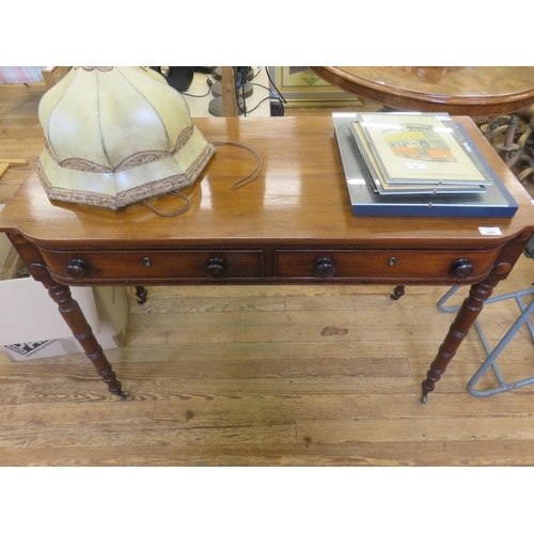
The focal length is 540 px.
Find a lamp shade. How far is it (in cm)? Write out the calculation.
Pixel: (118, 138)
Endpoints: (45, 134), (211, 144)
Size in the image = √((211 - 45)² + (144 - 134)²) = 166 px
Actual size ≈ 34.5 cm
Depth = focal length × actual size / size in the image = 540 × 34.5 / 166 = 112.2 cm
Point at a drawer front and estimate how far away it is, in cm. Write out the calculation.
Pixel: (154, 264)
Endpoints: (47, 264), (261, 264)
Size in the image = 261 - 47 = 214 px
Actual size ≈ 46.6 cm
Depth = focal length × actual size / size in the image = 540 × 46.6 / 214 = 117.6 cm
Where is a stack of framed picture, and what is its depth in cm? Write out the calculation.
Pixel: (417, 168)
Endpoints: (338, 142), (515, 202)
Size in the image = √((515 - 338)² + (202 - 142)²) = 187 px
Actual size ≈ 40.5 cm
Depth = focal length × actual size / size in the image = 540 × 40.5 / 187 = 117.0 cm
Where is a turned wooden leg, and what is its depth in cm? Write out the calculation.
Pixel: (68, 313)
Endpoints: (15, 234), (124, 396)
Size in the image = √((124 - 15)² + (396 - 234)²) = 195 px
Actual size ≈ 48.4 cm
Depth = focal length × actual size / size in the image = 540 × 48.4 / 195 = 134.0 cm
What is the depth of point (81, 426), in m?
1.583
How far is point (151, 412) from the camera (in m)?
1.612
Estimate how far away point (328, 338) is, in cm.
180.1
